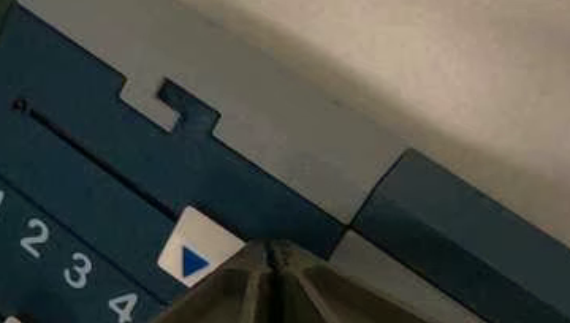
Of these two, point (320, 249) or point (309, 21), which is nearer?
point (320, 249)

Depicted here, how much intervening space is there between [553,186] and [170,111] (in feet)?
0.415

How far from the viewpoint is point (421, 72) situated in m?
0.222

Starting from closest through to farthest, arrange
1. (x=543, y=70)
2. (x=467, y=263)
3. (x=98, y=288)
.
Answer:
(x=467, y=263) < (x=98, y=288) < (x=543, y=70)

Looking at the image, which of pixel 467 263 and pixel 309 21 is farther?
pixel 309 21

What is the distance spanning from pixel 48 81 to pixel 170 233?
49 mm

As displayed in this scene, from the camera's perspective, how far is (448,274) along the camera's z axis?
0.143m

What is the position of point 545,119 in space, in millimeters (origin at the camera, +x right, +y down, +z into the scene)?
(79, -13, 214)

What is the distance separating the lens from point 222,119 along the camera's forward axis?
5.97 inches

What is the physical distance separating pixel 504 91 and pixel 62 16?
13.5 centimetres

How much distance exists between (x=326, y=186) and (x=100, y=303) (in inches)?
2.62

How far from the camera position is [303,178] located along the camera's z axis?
0.148 meters

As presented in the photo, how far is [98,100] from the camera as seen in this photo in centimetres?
15.9

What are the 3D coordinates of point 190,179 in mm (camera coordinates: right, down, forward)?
(-22, 4, 155)

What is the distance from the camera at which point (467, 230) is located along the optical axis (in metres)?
0.158

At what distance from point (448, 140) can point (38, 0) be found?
0.133 metres

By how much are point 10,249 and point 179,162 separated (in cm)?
5.6

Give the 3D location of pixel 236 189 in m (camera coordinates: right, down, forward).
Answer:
(-0.011, 0.006, 0.152)

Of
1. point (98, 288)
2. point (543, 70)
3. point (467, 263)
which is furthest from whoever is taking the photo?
point (543, 70)

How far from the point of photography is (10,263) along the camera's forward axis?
17.3 cm

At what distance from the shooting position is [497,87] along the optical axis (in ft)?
0.709

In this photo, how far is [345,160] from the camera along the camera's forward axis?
0.153m
